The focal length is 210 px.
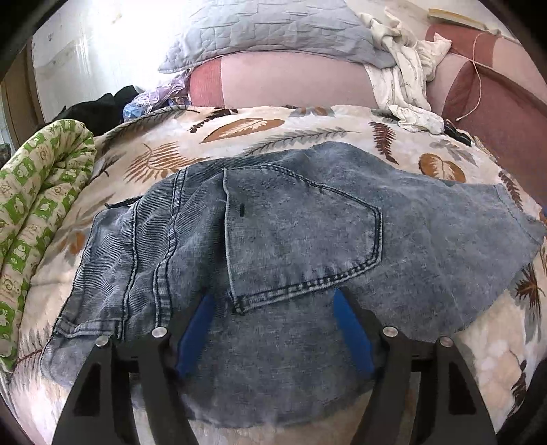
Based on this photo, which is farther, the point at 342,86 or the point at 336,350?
the point at 342,86

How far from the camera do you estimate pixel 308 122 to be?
39.1 cm

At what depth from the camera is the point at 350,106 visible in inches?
18.21

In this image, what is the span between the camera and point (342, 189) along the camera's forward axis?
6.58 inches

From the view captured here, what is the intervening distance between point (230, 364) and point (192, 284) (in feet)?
0.155

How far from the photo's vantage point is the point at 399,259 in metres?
0.126

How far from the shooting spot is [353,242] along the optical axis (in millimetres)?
132

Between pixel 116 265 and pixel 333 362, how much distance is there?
0.506 ft

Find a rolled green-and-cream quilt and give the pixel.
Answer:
(41, 212)

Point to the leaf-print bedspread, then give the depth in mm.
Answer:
[239,130], 369 mm

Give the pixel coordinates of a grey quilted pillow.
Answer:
(273, 30)

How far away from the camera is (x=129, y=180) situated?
10.37 inches

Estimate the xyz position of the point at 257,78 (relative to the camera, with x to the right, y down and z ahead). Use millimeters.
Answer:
(-38, -403, 425)

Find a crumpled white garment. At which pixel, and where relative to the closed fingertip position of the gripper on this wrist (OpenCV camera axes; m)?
[403,79], offset (0.387, -0.497, 0.265)

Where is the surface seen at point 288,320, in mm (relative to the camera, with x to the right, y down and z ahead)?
(8, 44, 102)

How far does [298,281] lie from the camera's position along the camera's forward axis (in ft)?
0.370

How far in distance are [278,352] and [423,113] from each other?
657 millimetres

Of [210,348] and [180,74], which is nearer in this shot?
[210,348]

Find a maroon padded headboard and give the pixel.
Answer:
(495, 113)

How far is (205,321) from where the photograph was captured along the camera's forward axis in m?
0.090

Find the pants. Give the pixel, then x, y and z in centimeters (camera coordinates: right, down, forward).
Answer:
(291, 233), at (1.1, -0.2, 12.8)

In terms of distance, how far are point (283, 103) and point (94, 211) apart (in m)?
0.486
